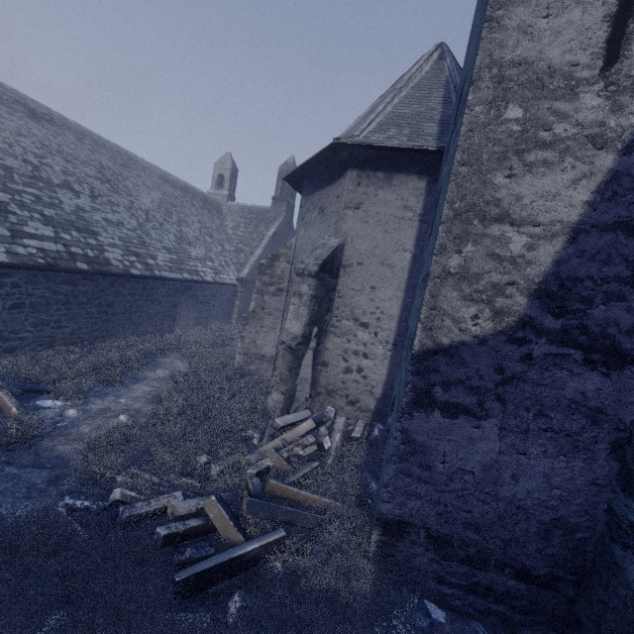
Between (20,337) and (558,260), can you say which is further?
(20,337)

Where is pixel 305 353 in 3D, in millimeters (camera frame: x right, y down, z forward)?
(-291, 923, 8094)

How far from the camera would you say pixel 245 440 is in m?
7.13

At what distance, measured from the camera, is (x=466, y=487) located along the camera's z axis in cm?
395

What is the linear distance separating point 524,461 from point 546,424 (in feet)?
1.68

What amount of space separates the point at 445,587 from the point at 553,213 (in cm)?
478

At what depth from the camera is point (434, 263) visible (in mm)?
3955

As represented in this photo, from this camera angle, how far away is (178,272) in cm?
1441

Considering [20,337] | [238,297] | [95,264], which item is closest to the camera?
[20,337]

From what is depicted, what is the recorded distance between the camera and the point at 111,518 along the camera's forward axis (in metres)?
4.26

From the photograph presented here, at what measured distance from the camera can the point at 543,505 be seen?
3748 millimetres

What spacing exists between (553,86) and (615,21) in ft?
2.71

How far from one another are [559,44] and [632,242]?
2364 millimetres

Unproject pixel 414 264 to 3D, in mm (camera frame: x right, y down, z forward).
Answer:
(2461, -1337, 7996)

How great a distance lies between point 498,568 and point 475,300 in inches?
130

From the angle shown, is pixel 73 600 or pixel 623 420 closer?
pixel 73 600

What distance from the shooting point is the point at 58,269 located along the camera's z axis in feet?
30.1

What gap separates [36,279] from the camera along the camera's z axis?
28.9 ft

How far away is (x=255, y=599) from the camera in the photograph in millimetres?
3494

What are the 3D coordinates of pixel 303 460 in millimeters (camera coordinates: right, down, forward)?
(-259, 2775, 6145)

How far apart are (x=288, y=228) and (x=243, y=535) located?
937 inches

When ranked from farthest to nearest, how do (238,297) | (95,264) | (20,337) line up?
(238,297) > (95,264) > (20,337)
